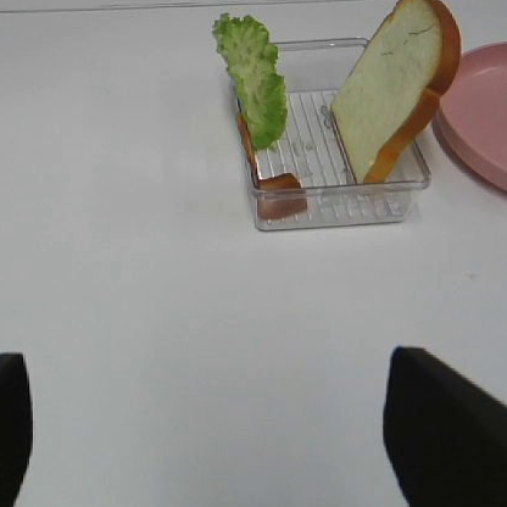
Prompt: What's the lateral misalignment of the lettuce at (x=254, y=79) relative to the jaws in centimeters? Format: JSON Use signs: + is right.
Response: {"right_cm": 4.6}

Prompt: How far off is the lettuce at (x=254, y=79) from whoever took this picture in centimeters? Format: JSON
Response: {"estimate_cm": 50.8}

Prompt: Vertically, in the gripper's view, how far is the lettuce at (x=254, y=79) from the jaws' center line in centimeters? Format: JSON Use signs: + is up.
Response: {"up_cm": 1.4}

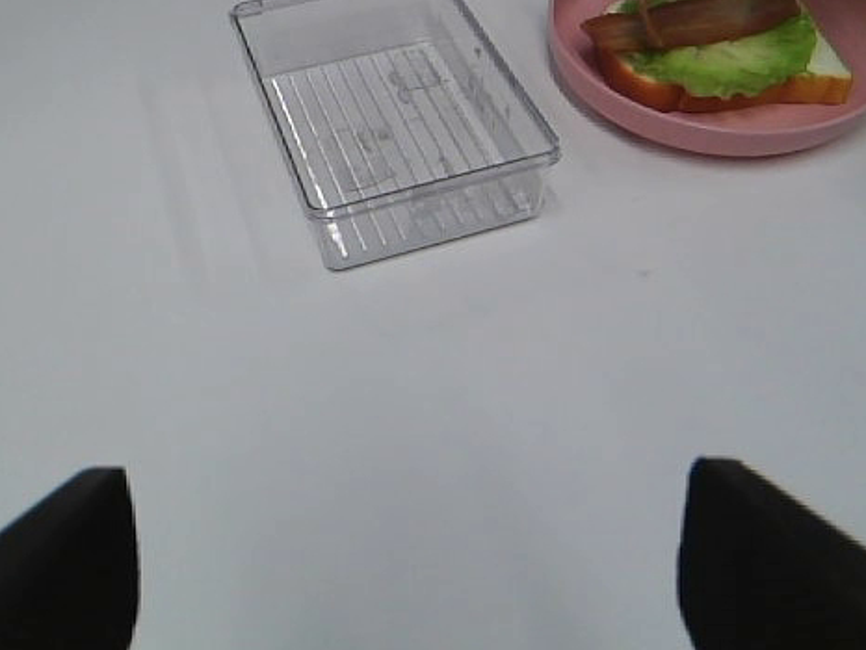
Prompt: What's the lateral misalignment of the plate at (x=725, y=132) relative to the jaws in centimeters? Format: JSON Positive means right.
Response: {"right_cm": 17.8}

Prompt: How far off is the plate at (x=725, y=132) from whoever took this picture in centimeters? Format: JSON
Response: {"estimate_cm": 49.7}

